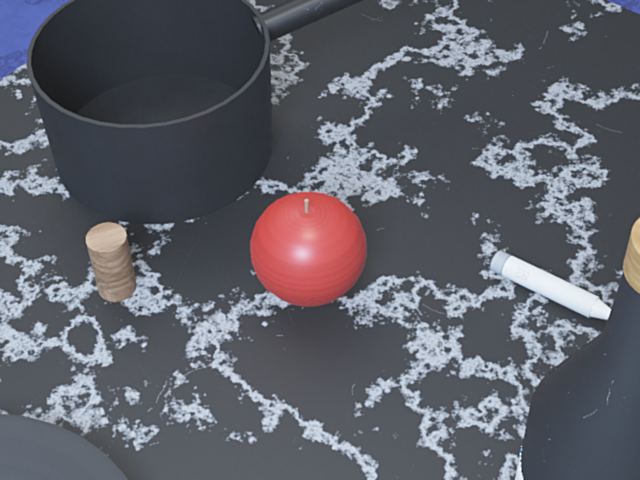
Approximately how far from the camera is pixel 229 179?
830 mm

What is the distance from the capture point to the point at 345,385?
738mm

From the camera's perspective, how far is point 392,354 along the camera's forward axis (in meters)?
0.754

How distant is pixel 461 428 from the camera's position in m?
0.715

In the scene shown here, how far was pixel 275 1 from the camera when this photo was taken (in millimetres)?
1013

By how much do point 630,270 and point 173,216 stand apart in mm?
468

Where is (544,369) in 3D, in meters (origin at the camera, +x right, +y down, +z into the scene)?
(0.143, 0.082, 0.743)

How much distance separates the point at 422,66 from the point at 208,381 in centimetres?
34.6

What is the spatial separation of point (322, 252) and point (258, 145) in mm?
139

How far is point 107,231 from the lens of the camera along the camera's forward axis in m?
0.764

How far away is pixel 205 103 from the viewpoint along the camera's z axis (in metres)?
0.918

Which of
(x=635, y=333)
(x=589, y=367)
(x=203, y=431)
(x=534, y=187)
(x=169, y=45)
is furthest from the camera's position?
(x=169, y=45)

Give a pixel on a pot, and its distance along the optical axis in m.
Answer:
(161, 84), 0.934 m

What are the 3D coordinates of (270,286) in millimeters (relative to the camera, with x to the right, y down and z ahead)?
(-32, 30, 753)

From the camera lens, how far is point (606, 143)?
0.883 meters

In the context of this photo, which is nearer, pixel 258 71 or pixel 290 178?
pixel 258 71

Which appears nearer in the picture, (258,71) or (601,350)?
(601,350)

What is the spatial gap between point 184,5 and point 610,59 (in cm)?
34.5

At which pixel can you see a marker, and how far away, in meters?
(549, 286), 0.773 meters
